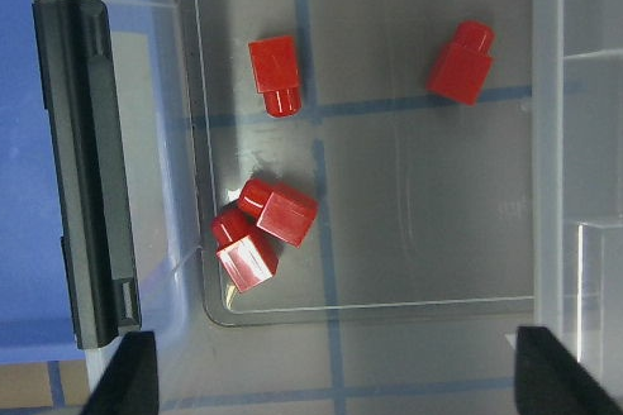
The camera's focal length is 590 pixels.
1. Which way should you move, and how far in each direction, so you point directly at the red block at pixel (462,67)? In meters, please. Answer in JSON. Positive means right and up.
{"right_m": 0.106, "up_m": 0.072}
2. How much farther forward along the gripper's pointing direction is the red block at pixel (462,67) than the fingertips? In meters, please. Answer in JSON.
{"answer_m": 0.253}
